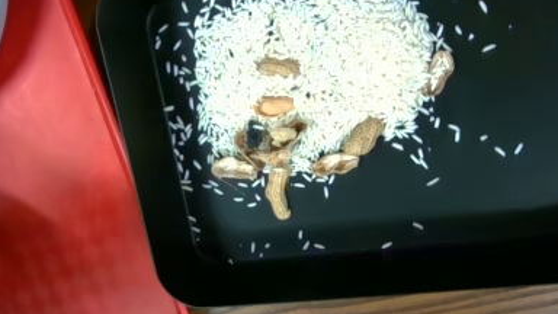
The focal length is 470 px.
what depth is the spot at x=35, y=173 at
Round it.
approx. 31 cm
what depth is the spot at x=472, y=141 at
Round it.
approx. 26 cm
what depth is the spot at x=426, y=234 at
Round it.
approx. 27 cm
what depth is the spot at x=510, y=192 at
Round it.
approx. 26 cm
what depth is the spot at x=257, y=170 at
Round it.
approx. 28 cm
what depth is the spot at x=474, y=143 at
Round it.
approx. 26 cm
